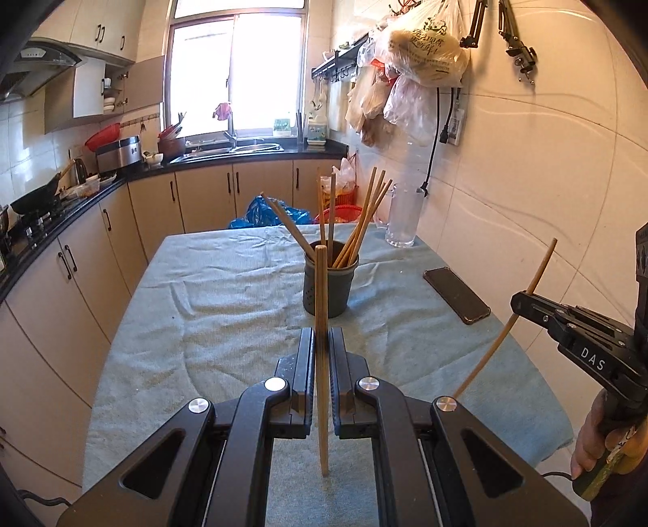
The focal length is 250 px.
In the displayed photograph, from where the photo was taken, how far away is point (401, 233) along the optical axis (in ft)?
1.990

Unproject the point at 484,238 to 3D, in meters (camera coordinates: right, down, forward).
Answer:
(0.437, -0.085, 0.566)

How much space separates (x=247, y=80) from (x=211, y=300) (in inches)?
76.38

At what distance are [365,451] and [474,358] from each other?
9.10 inches

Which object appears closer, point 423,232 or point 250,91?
point 423,232

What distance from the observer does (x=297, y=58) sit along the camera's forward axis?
57.76 inches

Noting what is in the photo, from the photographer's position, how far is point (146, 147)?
143.3cm

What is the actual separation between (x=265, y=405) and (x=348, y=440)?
0.225 meters

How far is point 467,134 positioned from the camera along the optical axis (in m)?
0.542

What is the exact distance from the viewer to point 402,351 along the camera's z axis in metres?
0.345

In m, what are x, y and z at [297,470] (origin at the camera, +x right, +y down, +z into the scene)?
(-0.026, 0.209, 0.197)

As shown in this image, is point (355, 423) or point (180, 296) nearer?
point (355, 423)

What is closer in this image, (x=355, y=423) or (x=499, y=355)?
(x=355, y=423)

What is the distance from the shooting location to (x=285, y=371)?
8.7 cm

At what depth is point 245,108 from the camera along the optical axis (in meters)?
1.616

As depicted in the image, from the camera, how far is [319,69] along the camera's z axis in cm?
132.2

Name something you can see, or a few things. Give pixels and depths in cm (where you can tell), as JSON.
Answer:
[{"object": "black phone", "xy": [456, 295], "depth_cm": 44.9}, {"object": "glass mug", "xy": [403, 217]}, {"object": "light blue towel", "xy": [227, 308], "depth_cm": 39.2}, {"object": "dark grey utensil holder", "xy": [330, 286]}]

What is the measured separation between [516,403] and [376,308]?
0.971 ft
